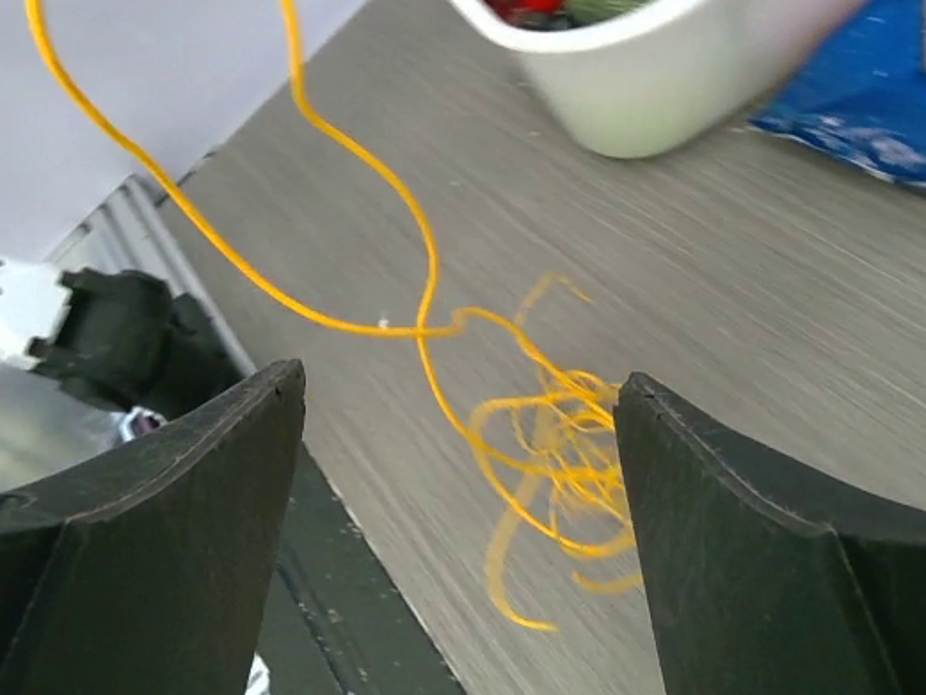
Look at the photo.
Which side of the blue chip bag near (919, 93) do I nudge, left or right, so it ends up closer to the middle of the image?
=> right
Is it false that the white basket near (642, 80) sits right of the photo's centre?
=> no
With the camera held level facing south, which way from centre lies the blue chip bag near (919, 93), west or east?
=> west
Counting pixel columns from the left edge, does the white basket near (642, 80) come after the middle column?
=> yes
